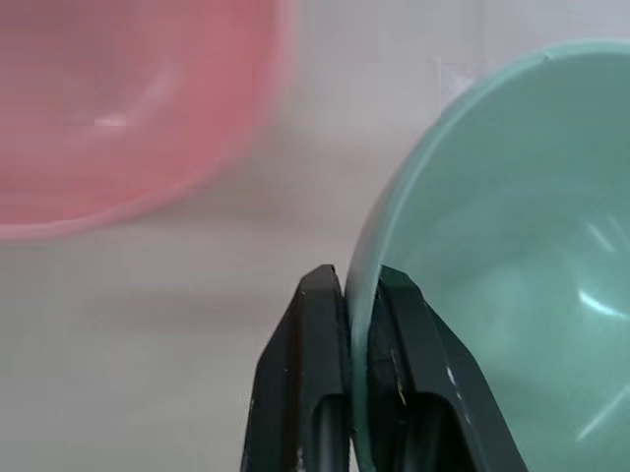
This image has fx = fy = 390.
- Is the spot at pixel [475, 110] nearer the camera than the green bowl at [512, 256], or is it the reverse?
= spot at pixel [475, 110]
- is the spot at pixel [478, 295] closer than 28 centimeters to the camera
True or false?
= True.
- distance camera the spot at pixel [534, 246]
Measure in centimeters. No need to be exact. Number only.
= 13
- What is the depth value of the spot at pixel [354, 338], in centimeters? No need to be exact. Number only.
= 7
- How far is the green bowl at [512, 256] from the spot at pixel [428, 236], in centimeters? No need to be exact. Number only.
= 3
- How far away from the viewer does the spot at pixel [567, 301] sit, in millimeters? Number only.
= 133
